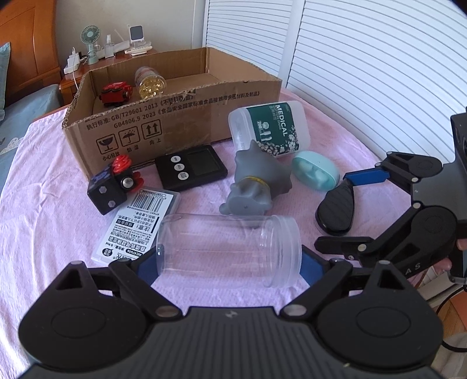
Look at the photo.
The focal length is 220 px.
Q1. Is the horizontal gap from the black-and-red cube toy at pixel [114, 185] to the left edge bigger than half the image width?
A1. No.

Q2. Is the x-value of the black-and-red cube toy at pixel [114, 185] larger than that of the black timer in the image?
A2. No.

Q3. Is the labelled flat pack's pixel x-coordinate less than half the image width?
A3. Yes.

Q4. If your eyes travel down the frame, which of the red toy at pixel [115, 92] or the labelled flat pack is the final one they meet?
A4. The labelled flat pack.

